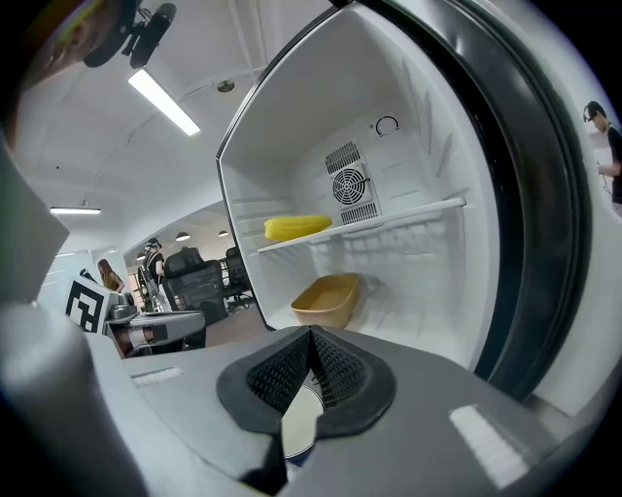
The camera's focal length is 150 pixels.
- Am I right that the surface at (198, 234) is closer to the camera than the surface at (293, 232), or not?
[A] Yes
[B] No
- [B] No
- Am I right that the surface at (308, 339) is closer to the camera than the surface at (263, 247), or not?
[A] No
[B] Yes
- [B] Yes
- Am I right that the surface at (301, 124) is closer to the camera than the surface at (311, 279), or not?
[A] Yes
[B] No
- [A] Yes
